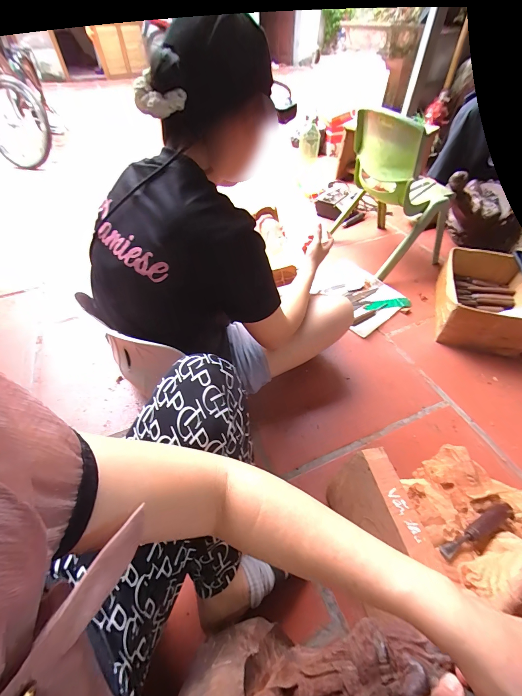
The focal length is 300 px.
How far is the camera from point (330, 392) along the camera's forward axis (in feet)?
2.68

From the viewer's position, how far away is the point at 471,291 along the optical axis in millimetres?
1019

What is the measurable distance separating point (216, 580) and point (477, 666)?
0.34 meters

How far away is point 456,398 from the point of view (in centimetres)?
81.0

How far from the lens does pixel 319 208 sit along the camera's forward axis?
1466 mm

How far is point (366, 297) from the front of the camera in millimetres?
1078

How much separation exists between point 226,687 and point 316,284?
1004 mm

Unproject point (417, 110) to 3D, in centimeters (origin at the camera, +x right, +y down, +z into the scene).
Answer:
(94.7, -144.3, 179.8)

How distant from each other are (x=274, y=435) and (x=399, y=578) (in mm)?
516

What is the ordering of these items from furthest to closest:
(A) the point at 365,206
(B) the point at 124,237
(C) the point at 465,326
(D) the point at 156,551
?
1. (A) the point at 365,206
2. (C) the point at 465,326
3. (B) the point at 124,237
4. (D) the point at 156,551

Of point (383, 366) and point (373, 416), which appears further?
point (383, 366)

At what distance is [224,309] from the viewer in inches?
22.89

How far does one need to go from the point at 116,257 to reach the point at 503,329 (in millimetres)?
955

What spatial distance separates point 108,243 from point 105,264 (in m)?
0.04

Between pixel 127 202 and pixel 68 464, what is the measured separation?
480mm

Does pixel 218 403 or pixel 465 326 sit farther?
pixel 465 326

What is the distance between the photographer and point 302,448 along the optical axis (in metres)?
0.71

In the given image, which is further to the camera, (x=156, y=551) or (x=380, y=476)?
(x=380, y=476)

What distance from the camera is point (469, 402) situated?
798 millimetres

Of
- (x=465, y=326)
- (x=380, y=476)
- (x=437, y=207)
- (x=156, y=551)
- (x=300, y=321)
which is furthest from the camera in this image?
(x=437, y=207)

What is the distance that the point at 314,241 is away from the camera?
0.78 meters

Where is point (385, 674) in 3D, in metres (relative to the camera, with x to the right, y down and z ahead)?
(0.123, 0.321, 0.292)

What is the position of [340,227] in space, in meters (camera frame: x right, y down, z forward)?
(0.374, -0.563, 1.388)
